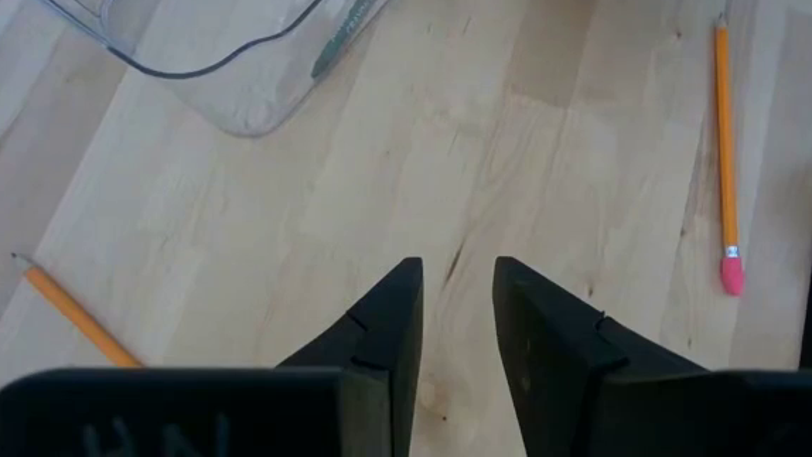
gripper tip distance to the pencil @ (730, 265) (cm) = 26
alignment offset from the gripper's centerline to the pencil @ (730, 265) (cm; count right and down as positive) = 19, 8
